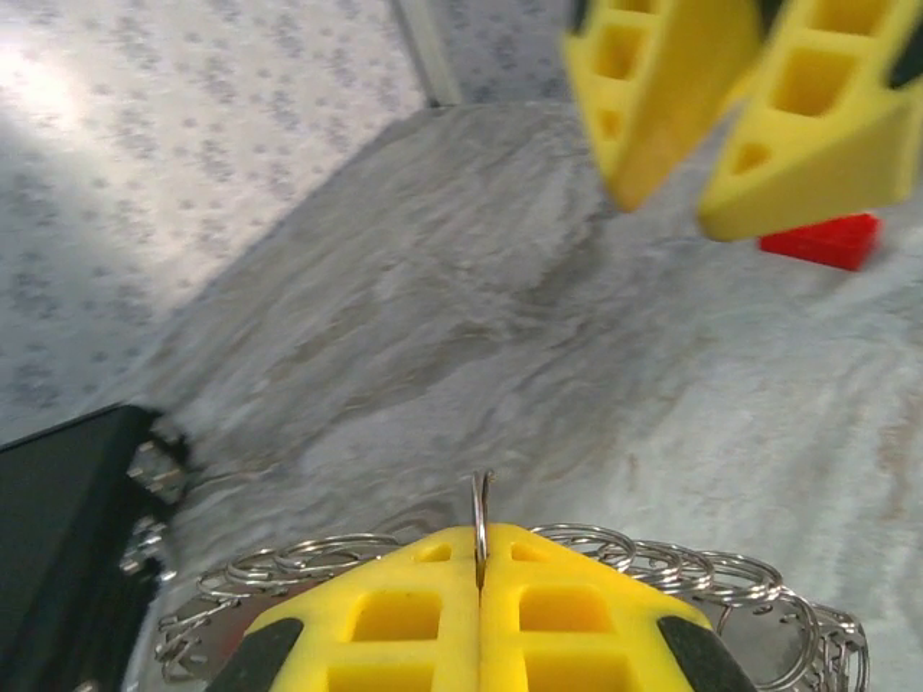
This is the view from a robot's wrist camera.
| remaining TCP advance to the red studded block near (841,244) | 28 centimetres |
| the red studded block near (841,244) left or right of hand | Right |
